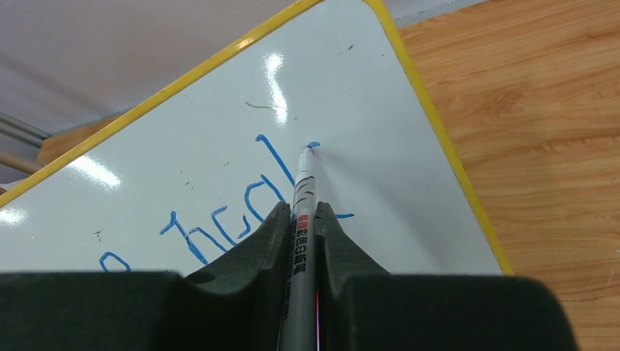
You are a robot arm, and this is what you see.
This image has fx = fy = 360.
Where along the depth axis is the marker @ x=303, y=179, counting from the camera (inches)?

approx. 6.4in

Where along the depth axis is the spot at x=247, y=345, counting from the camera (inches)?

approx. 2.4in

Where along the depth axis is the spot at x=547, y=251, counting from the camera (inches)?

approx. 11.3in

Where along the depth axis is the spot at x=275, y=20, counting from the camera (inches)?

approx. 6.5in

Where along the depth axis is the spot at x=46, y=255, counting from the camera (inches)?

approx. 9.2in

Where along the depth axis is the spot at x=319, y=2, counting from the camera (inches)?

approx. 6.3in

